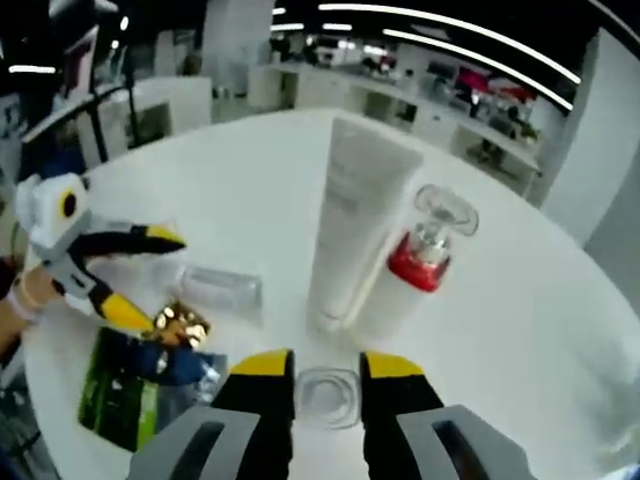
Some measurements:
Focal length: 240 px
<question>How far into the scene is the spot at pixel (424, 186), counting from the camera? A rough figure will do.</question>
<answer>About 52 centimeters from the camera.</answer>
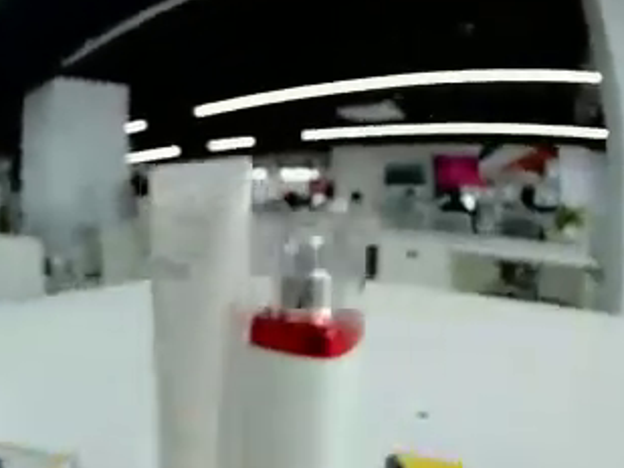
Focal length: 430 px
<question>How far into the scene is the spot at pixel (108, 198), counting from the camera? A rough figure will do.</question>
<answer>About 392 centimeters from the camera.</answer>
